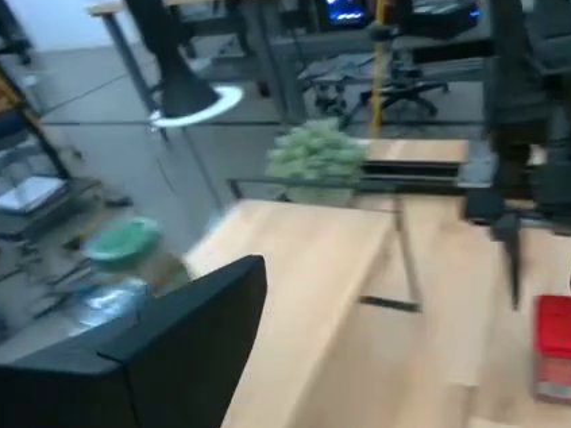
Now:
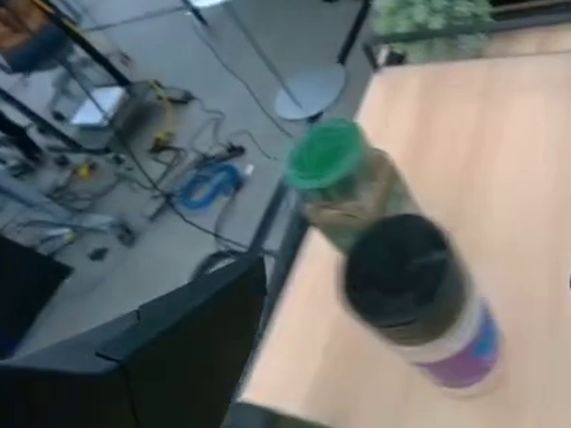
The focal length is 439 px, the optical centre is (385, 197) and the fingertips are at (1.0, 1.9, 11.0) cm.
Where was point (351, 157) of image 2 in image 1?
[134, 243]
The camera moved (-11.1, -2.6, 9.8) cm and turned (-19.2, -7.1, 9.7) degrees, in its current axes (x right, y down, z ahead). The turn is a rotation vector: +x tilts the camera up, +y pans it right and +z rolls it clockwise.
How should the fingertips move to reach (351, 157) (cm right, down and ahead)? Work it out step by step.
In image 1: (134, 243)
Lens distortion: small
Corrected for the turn = (134, 243) rotated by (19.2, 7.1, -9.7) degrees = (199, 132)
Disparity in x = 199 - 351 = -152 px
Pixels from centre = 199 - 385 = -186 px
Depth = (focal length × move right - pixels from centre × move ahead) / disparity = (439 × (-11.1) - (-186) × 9.8) / (-152) = (-4872.9 - (-1822.8)) / (-152) = -3050.1 / (-152) = 20.1 cm
Right of the camera = (x - centre x) × depth / focal length = (351 - 385) × 20.1 / 439 = -1.6 cm
Down from the camera = (y - centre y) × depth / focal length = (157 - 197) × 20.1 / 439 = -1.8 cm
Offset = (right, down, depth) - fingertips = (-1.6, -1.8, 20.1) - (1.0, 1.9, 11.0) = (-2.6, -3.7, 9.1) cm
Between the fingers? no
